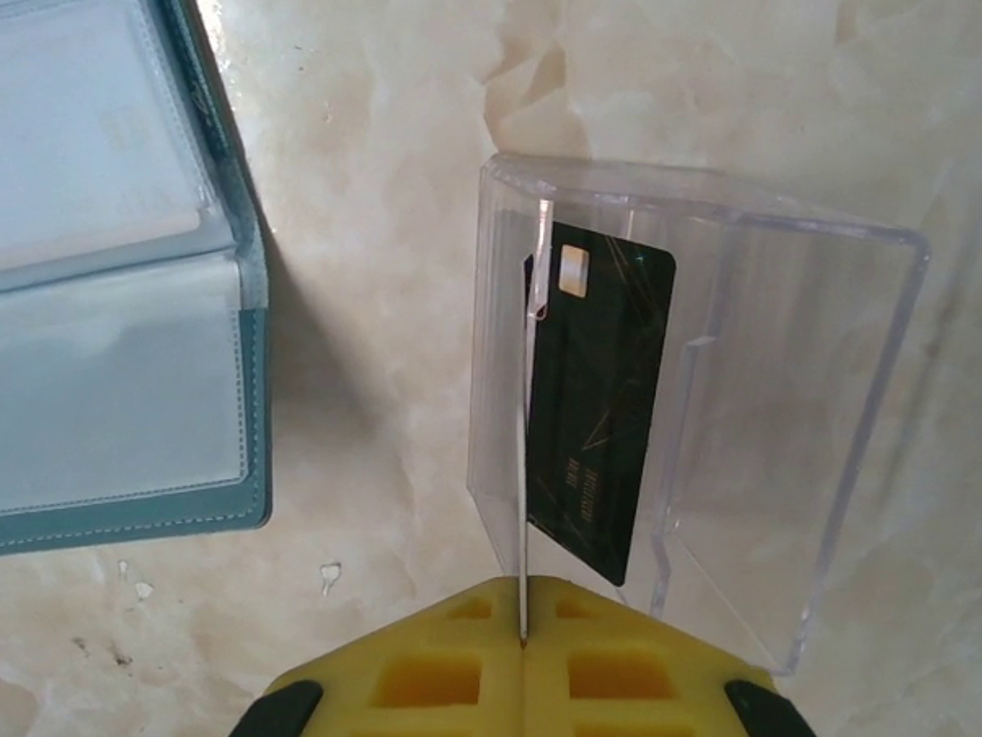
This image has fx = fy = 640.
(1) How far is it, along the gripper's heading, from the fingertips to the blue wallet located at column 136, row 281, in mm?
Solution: ~97 millimeters
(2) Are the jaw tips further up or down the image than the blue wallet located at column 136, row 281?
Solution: down
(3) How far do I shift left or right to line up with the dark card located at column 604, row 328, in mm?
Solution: right by 18 millimeters
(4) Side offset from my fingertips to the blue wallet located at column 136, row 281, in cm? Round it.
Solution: left by 10 centimeters
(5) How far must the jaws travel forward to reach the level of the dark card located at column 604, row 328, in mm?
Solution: ~65 millimeters
